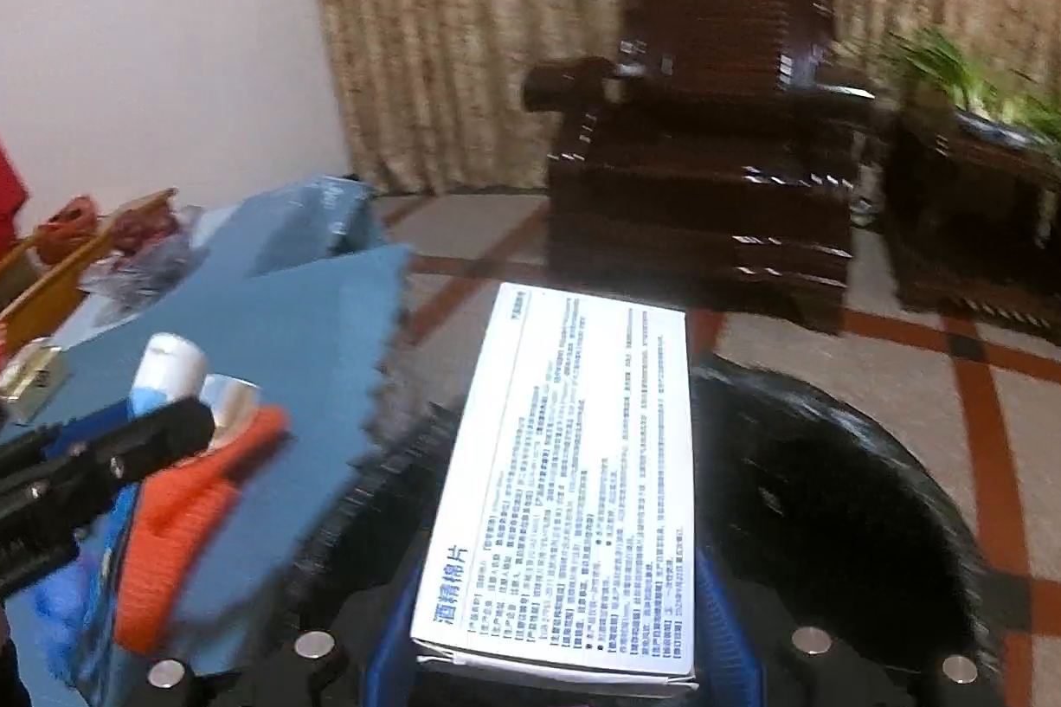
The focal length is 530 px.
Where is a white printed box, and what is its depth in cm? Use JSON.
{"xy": [575, 496], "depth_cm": 11.0}
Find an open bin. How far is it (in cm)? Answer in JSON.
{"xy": [863, 505], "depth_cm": 24.8}
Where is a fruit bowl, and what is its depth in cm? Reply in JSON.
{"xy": [136, 245], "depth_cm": 64.1}
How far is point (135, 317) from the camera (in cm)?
61.8
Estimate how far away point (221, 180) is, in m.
1.764
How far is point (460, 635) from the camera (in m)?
0.089
